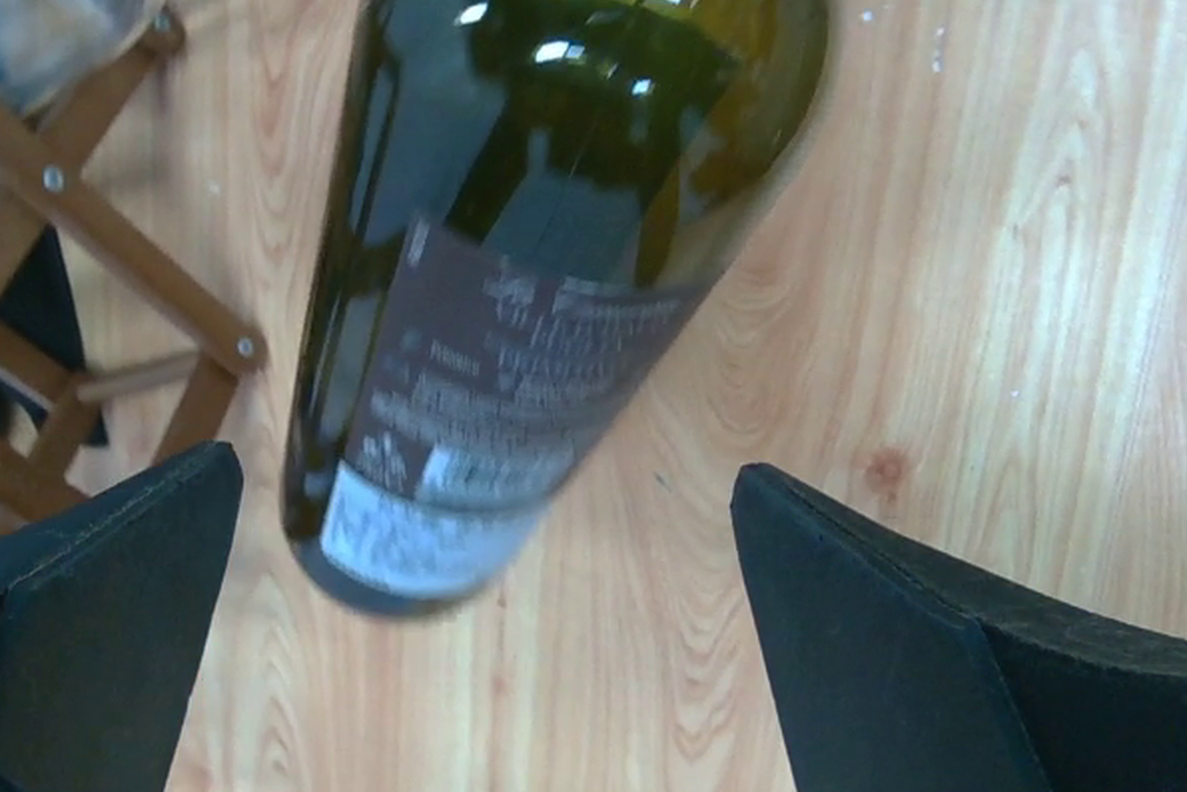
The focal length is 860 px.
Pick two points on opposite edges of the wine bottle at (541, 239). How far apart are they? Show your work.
Real size ≈ 6.6 cm
Edge pixels: (328, 202), (725, 271)
Size in pixels = √((725 - 328)² + (271 - 202)²) = 403 px
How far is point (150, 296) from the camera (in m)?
0.348
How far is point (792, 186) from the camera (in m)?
0.279
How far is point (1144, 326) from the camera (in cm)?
24.1
